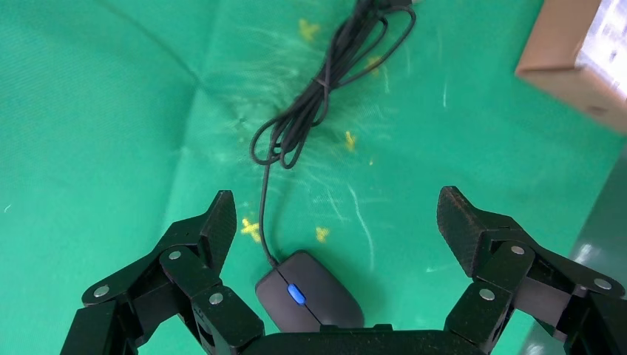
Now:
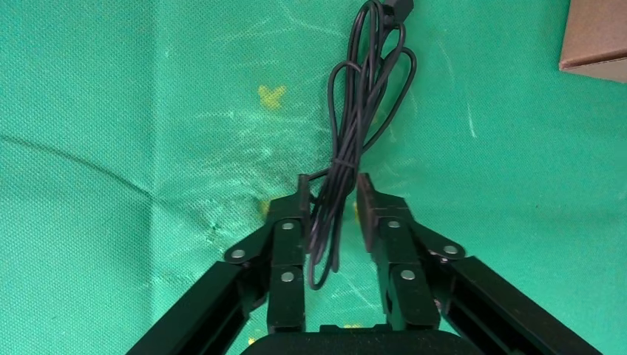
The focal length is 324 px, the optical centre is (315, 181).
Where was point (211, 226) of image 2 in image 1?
[239, 118]
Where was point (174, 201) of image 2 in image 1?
[215, 90]
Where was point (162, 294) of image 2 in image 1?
[186, 164]
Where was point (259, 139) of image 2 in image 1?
[291, 61]
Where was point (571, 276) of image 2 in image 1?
hidden
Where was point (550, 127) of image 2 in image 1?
[498, 116]
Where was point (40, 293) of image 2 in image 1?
[94, 135]
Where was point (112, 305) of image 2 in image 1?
[147, 160]
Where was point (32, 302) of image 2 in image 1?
[87, 140]
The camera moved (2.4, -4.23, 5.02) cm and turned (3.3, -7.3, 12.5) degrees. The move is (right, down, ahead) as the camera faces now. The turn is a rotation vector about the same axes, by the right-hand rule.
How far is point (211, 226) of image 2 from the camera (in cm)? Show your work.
Match in image 1: (239, 118)
Lens distortion: small
Corrected for the turn = (239, 118) rotated by (-3.3, 7.3, -12.5) degrees = (272, 151)
Shift in y = 151 - 226 = -75 px
Pixels from centre = 151 - 181 = -30 px
Depth = (focal length · move down - pixels from centre · move ahead) / shift = (324 · (-4.23) - (-30) · 5.02) / (-75) = (-1370.52 - (-150.6)) / (-75) = -1219.92 / (-75) = 16.3 cm
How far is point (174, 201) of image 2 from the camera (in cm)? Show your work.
Match in image 1: (215, 90)
Lens distortion: small
Corrected for the turn = (215, 90) rotated by (-3.3, 7.3, -12.5) degrees = (245, 131)
Shift in x = 245 - 174 = 71 px
Pixels from centre = 245 - 315 = -70 px
Depth = (focal length · move right - pixels from centre · move ahead) / shift = (324 · 2.4 - (-70) · 5.02) / 71 = (777.6 - (-351.4)) / 71 = 1129 / 71 = 15.9 cm
